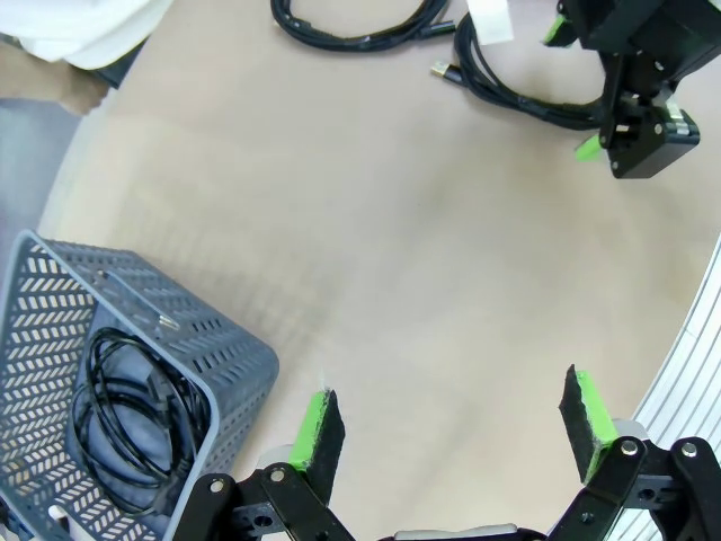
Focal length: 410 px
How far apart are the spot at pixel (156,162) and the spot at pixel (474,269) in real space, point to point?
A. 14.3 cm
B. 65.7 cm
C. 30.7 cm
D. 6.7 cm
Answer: C. 30.7 cm
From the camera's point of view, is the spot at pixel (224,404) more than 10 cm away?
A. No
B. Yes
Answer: B. Yes
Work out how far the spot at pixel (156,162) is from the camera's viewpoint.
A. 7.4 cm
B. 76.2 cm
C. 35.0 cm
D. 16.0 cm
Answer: C. 35.0 cm
